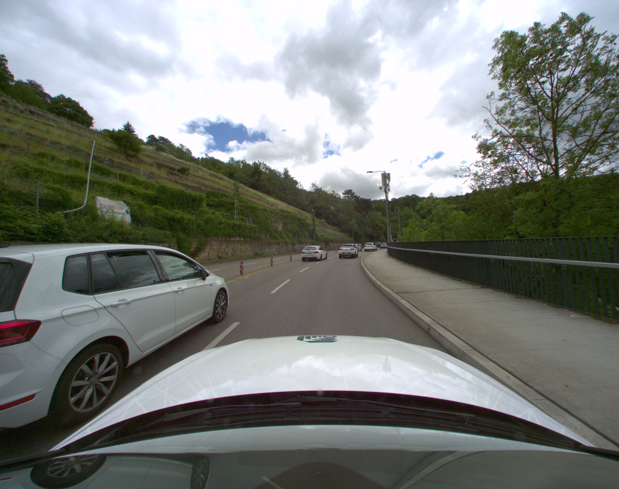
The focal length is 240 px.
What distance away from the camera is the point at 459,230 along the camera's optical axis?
1018 cm

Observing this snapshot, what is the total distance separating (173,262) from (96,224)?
39.9 ft

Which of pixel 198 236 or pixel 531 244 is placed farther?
pixel 198 236

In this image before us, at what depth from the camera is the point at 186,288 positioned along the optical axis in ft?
12.4

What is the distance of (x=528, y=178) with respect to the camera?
8.09m

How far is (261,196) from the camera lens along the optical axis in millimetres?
54910

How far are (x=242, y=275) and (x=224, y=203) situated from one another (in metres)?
22.5

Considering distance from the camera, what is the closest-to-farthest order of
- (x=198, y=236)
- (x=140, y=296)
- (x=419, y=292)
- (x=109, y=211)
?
(x=140, y=296)
(x=419, y=292)
(x=109, y=211)
(x=198, y=236)

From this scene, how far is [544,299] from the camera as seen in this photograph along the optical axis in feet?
15.8

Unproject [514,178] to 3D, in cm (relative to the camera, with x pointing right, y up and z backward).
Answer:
(771, 245, -899)

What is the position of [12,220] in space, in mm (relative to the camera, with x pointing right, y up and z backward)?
(-11675, 934, -9730)

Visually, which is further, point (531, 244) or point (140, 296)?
point (531, 244)

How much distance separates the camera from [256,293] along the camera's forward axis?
7.69 metres

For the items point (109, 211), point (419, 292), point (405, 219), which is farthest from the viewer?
point (405, 219)

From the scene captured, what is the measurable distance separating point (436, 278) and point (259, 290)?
242 inches

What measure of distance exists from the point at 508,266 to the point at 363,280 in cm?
508

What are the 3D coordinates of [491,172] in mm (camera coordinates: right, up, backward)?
(6604, 2575, -8694)

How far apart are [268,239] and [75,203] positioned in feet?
76.2

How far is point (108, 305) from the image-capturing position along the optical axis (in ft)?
7.84

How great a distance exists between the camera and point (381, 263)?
15463mm

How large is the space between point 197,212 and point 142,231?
947cm

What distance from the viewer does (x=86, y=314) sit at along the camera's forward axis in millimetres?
2177

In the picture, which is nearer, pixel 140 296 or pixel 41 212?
pixel 140 296
